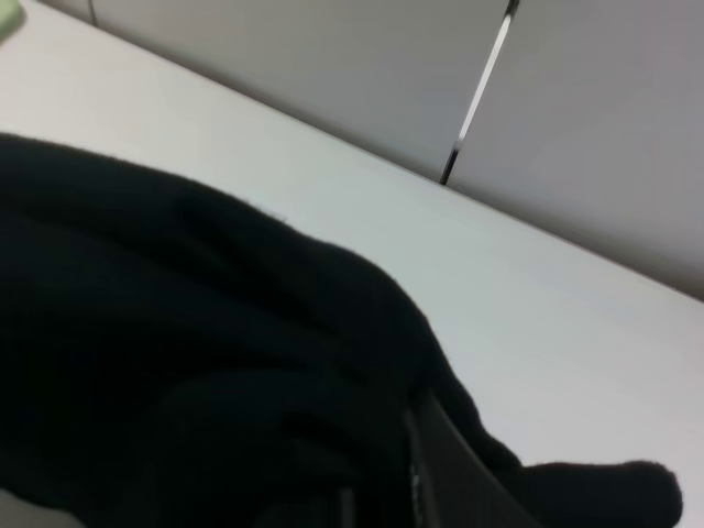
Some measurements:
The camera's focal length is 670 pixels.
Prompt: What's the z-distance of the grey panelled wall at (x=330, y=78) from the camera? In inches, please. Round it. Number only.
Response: 25

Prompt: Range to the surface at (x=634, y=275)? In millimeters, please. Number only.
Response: 658

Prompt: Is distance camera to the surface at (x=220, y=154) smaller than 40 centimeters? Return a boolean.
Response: false

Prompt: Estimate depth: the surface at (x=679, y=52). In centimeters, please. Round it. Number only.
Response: 50

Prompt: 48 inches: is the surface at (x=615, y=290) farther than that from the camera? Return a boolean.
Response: false

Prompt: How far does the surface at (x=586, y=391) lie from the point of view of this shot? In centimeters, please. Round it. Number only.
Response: 58

